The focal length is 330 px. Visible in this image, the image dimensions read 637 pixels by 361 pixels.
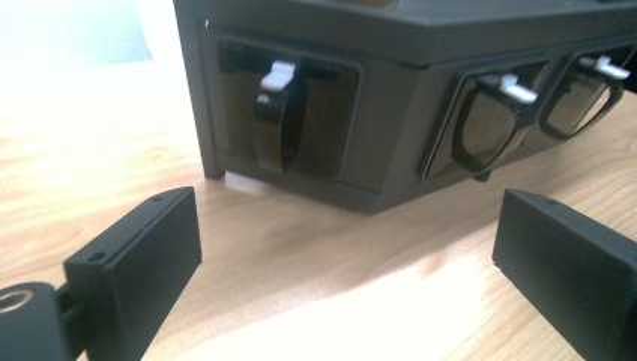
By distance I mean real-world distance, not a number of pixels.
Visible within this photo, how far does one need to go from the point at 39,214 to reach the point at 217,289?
0.15 m

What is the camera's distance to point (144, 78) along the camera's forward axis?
40.3 centimetres

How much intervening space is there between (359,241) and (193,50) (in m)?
0.16

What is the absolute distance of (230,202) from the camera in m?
0.25

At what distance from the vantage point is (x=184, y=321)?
182 mm

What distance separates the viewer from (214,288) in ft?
0.65

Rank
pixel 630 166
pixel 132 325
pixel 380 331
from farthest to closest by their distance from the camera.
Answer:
1. pixel 630 166
2. pixel 380 331
3. pixel 132 325

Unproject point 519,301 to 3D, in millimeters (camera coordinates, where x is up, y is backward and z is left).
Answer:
(-78, -207, -130)

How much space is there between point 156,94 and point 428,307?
14.10 inches

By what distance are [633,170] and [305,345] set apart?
0.38m

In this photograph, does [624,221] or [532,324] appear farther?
[624,221]

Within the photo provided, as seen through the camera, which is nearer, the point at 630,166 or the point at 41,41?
the point at 630,166

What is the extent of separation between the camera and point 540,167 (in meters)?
0.32

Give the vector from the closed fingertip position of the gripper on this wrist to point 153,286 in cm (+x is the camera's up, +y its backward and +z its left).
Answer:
(-1.7, 4.0, 4.7)

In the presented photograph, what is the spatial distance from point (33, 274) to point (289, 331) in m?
0.16

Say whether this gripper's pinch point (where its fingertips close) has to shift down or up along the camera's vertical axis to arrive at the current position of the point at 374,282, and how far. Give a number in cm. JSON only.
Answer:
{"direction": "down", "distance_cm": 5.9}

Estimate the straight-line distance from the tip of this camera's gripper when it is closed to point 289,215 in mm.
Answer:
141

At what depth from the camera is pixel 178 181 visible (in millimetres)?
269

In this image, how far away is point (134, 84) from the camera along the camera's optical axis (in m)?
0.39

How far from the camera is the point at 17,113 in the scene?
1.068 ft

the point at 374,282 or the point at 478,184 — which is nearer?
the point at 374,282

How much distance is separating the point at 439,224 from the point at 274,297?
0.14m

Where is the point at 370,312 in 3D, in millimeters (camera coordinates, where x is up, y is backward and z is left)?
(-79, -194, -32)

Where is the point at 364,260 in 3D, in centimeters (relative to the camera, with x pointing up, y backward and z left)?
(-5.5, -22.2, -3.2)

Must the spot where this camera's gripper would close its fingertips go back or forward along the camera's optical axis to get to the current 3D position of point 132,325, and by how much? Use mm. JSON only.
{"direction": "back", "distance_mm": 47}

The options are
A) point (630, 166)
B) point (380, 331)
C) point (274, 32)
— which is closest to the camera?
point (274, 32)

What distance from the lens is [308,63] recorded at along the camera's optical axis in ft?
0.53
